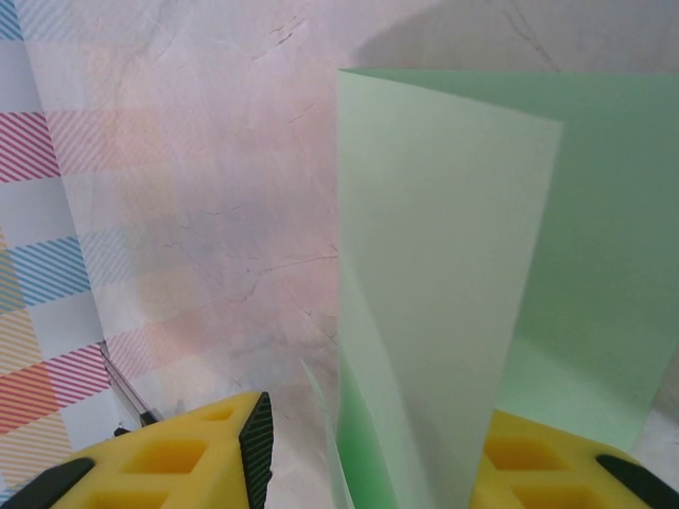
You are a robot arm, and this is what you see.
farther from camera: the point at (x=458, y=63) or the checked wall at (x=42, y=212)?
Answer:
The checked wall at (x=42, y=212).
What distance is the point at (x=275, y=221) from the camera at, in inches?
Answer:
Around 7.2 inches.
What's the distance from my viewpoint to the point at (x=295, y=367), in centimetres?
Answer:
20.3 centimetres from the camera.
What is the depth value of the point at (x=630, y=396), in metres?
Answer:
The camera is 0.092 metres from the point at (x=630, y=396).
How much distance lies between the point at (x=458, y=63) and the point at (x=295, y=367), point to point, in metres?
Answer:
Straight line: 0.152 metres.
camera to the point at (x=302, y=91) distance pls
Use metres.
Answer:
It's roughly 0.148 metres from the lens.
